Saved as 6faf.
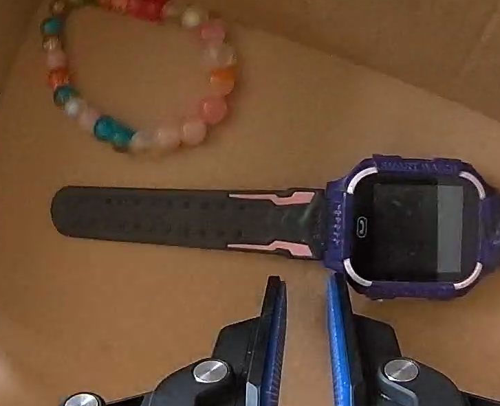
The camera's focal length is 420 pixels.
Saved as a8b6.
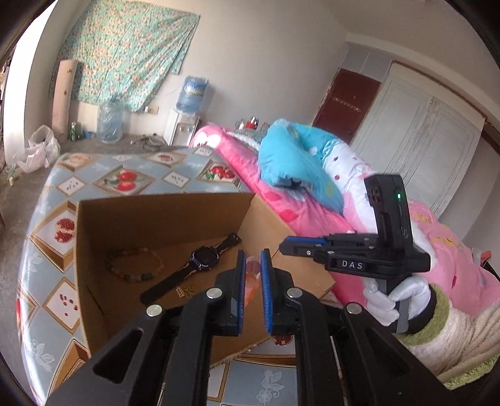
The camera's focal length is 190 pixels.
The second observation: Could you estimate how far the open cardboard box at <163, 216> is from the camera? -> about 27.3 centimetres
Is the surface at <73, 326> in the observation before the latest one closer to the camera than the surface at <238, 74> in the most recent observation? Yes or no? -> yes
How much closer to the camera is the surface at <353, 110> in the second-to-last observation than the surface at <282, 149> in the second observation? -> 42.1 centimetres
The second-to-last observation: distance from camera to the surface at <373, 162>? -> about 12.3 centimetres
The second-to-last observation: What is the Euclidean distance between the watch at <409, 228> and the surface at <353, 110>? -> about 4.8 centimetres
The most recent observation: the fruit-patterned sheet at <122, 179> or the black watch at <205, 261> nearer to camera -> the black watch
